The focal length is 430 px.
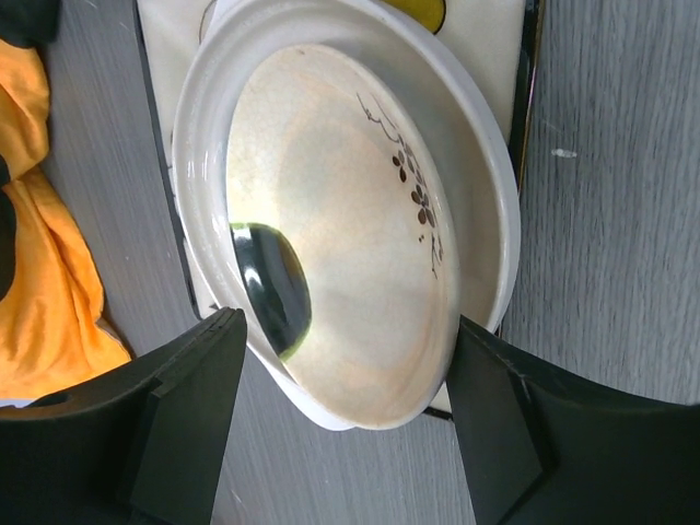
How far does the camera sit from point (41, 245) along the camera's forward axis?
394mm

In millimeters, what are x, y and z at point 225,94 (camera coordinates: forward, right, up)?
(206, -60, 82)

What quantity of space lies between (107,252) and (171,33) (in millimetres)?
230

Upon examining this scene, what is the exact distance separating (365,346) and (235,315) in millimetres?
67

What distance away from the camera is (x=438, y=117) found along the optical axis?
0.142 metres

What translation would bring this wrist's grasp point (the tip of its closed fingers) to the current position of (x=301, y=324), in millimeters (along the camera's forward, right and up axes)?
(64, -21, -11)

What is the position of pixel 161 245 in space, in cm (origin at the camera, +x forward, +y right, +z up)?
(33.3, -14.8, 1.5)

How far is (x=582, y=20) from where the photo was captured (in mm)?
145

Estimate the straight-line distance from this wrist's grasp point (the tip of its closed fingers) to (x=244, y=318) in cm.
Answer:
3.4

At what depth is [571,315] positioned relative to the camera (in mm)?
182

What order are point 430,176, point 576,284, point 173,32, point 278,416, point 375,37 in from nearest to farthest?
point 430,176
point 375,37
point 576,284
point 173,32
point 278,416

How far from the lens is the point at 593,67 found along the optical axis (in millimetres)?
148

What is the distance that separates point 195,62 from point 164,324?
24.7 cm

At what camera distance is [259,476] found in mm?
379

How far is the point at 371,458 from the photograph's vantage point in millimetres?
287

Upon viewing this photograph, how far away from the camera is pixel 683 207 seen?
14.8cm

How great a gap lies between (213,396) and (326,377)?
0.287 ft

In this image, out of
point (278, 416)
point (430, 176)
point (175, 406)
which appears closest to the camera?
point (175, 406)

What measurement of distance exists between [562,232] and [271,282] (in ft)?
0.460

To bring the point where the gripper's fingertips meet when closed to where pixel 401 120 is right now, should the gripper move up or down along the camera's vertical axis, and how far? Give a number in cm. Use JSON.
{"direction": "up", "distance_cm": 6.1}

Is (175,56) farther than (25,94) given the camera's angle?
No

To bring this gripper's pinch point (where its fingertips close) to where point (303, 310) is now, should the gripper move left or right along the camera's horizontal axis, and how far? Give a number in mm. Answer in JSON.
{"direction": "left", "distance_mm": 20}

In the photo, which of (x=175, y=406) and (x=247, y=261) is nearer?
(x=175, y=406)

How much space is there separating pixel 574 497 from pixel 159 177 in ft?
1.010

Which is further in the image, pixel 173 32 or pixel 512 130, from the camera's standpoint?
pixel 173 32

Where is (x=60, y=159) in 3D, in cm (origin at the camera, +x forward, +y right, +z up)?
(37.0, -25.3, 9.2)

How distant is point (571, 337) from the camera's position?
18.5 cm
